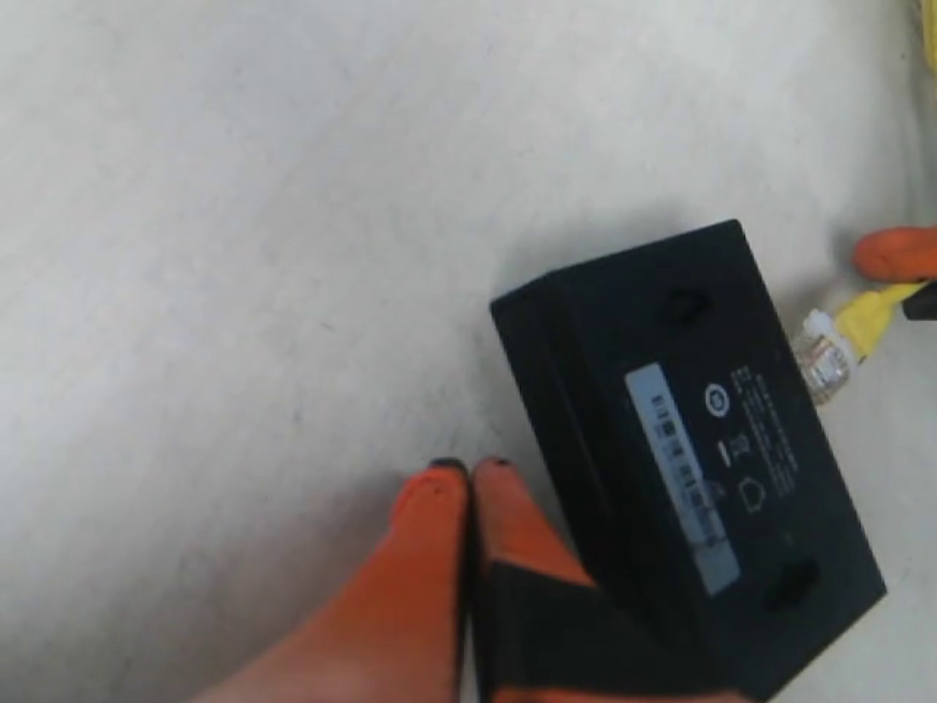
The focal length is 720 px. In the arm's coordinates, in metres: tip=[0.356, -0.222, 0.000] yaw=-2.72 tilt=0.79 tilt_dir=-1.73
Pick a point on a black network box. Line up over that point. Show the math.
Black network box: at (700, 489)
Spot straight below the gripper: (440, 512)
Gap right in the image ≈ 0.037 m
Gap up in the image ≈ 0.003 m
Image right, in the arm's axes = (cos(yaw), sin(yaw)) = (cos(-2.72), sin(-2.72)) = (-0.912, -0.409)
Image up, in the arm's axes = (-sin(yaw), cos(yaw)) = (0.409, -0.912)
Move = gap right × image right + gap up × image up = 0.037 × (-0.912, -0.409) + 0.003 × (0.409, -0.912) = (-0.033, -0.018) m
Goal = tip + move = (0.356, -0.222) + (-0.033, -0.018) = (0.323, -0.240) m
Length of the move = √((-0.033)² + (-0.018)²) = 0.038 m
Lined up before the move (within 0.02 m)? 0.038 ≥ 0.02, so no
